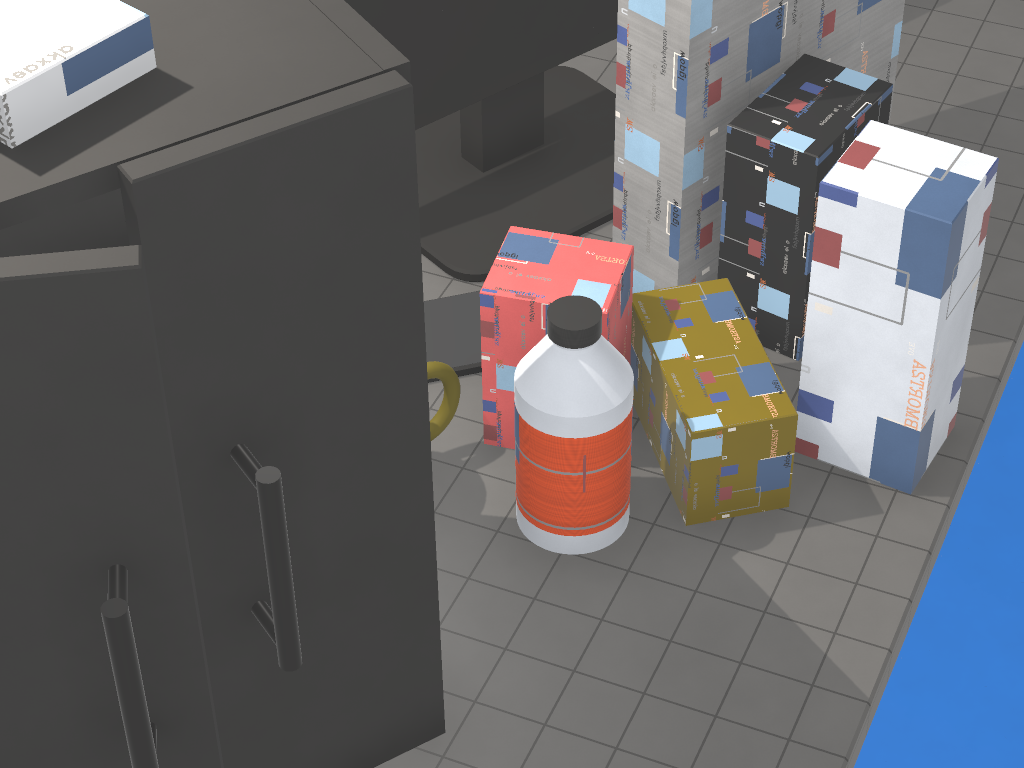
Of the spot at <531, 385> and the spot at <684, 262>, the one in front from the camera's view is the spot at <531, 385>.
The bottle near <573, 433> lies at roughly 46.5 inches from the camera.
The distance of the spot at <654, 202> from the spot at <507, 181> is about 6.9 inches.
